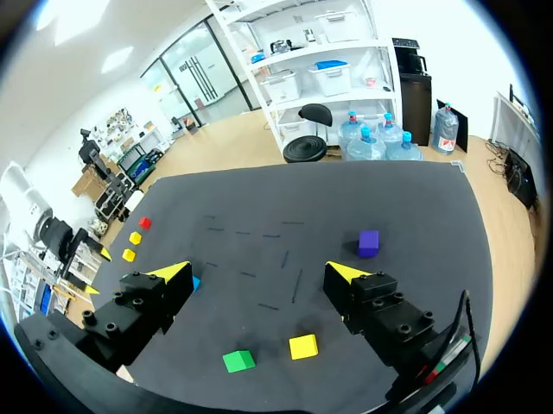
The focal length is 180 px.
* **the purple cube seen at (369, 242) distance to camera:** 0.2 m.
* **the point at (384, 100) distance to camera:** 1.1 m.
* **the point at (180, 144) distance to camera:** 3.8 m.
* **the point at (293, 141) distance to camera:** 1.3 m.
* **the point at (141, 76) distance to camera:** 2.9 m.
